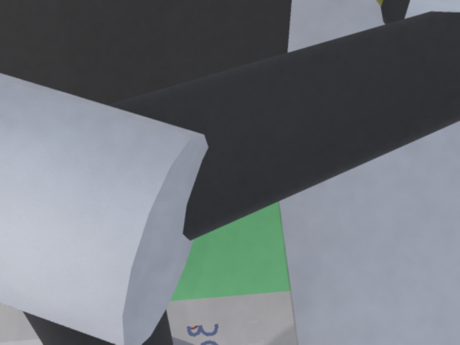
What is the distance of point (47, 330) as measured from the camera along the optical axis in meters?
0.412

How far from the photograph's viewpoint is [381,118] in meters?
0.458

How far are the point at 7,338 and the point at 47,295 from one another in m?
0.553

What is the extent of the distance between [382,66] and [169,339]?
212 millimetres

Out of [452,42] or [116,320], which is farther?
[452,42]

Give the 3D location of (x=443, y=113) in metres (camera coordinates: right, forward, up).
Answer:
(0.131, 0.505, 0.036)

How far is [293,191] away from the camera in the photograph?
1.444ft

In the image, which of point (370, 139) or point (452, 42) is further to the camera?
point (452, 42)

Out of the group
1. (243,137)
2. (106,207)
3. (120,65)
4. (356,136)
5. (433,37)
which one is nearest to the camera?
(106,207)

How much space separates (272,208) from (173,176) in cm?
59.3

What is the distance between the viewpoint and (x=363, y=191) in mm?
1710

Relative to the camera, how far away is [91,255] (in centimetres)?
31.7

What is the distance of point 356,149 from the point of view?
17.83 inches

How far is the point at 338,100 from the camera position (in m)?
0.436

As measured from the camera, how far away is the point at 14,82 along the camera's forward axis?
0.366 meters

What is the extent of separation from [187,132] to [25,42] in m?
0.465

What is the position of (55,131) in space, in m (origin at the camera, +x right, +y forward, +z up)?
(-0.071, 0.334, 0.017)

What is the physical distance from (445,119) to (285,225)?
3.831ft

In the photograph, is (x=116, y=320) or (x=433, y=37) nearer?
(x=116, y=320)

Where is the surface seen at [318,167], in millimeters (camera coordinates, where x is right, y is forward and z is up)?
(46, 435, 3)

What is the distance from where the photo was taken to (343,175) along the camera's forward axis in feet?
5.677

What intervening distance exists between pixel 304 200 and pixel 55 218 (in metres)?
1.398

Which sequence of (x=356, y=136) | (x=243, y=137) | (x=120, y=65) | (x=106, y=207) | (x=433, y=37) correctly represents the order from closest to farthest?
(x=106, y=207), (x=243, y=137), (x=356, y=136), (x=433, y=37), (x=120, y=65)
